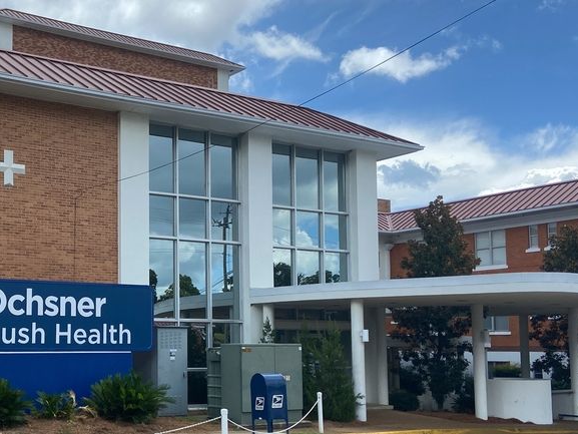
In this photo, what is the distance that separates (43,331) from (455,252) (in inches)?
609

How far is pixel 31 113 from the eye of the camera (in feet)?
76.7

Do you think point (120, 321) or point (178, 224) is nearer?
point (120, 321)

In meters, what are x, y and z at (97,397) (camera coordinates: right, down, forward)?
(-4.02, 3.79, 20.25)

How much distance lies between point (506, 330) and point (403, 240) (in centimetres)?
616

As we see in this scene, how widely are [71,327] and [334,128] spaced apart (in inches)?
429

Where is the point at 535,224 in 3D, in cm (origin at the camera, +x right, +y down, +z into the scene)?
(1018, 29, 4046)

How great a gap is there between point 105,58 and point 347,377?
1400 cm

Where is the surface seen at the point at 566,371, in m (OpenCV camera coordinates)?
(9.79, 5.45, 34.60)

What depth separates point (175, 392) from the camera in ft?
76.9

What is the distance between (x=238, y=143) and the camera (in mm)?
27827

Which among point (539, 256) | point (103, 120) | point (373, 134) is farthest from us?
point (539, 256)

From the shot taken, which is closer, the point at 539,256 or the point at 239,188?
the point at 239,188

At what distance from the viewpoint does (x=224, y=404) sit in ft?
75.2

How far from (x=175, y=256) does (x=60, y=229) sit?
3.62 m

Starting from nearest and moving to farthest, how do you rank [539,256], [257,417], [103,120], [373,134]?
[257,417]
[103,120]
[373,134]
[539,256]

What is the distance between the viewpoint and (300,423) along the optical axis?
909 inches

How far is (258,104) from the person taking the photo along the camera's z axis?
94.5 feet

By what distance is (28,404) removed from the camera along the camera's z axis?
1889 cm

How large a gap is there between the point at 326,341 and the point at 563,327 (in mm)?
12661

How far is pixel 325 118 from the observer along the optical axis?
99.0 ft

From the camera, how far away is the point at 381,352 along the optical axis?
96.9ft

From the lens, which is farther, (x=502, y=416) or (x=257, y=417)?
(x=502, y=416)
